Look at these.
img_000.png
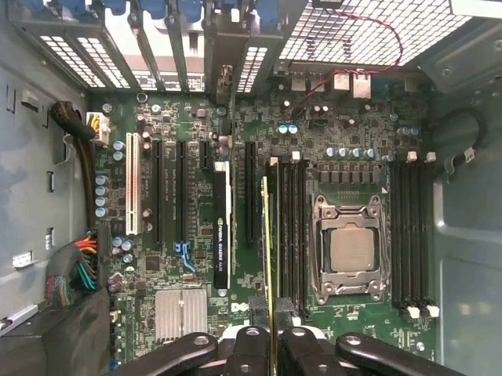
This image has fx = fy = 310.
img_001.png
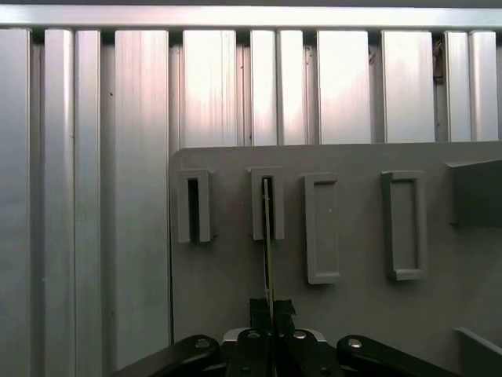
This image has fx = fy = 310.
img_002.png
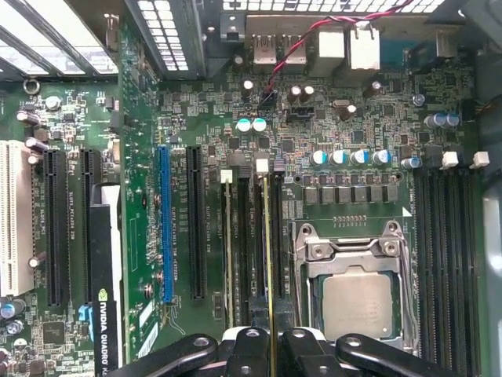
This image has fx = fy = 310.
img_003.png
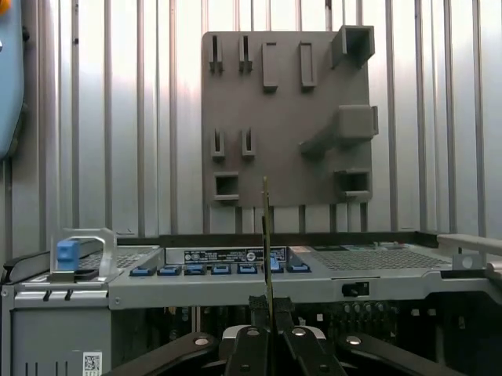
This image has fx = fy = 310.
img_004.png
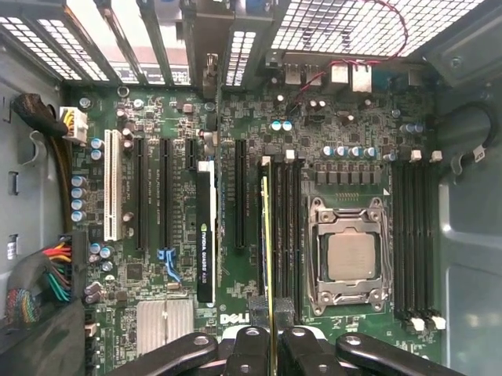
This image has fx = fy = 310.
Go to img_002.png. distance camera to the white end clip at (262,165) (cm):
17.5
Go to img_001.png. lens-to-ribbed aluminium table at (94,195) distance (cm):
17.8
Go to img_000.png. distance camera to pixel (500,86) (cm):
23.7
